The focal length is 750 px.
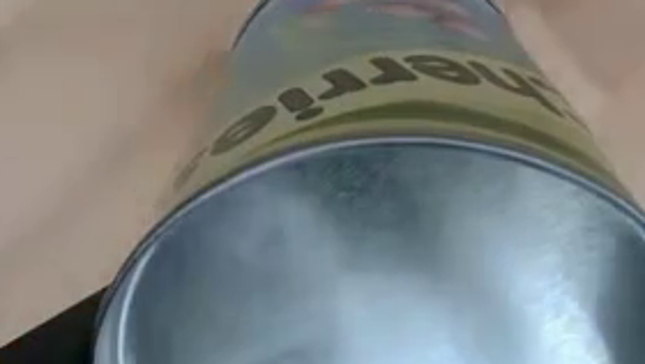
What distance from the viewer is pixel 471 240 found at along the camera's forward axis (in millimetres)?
88

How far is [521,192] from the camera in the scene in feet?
0.28

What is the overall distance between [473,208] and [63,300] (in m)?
0.19

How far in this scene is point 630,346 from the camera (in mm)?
89

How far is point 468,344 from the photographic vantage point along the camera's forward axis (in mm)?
92

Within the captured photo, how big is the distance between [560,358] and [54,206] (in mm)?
182

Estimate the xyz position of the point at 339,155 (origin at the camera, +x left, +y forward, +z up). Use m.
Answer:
(-0.002, 0.086, 0.003)

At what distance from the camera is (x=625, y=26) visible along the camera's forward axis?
22.9cm

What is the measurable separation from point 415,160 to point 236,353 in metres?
0.03

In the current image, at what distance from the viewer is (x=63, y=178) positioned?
0.757 ft

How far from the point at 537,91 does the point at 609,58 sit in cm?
15.0

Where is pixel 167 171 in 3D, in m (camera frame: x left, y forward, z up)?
(0.048, 0.232, 0.003)

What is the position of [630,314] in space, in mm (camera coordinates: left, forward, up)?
(-36, 88, -16)

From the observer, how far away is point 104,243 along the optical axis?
23.8 centimetres

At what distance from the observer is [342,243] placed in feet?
0.29

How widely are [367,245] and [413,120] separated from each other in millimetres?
17

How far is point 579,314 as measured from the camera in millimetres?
89
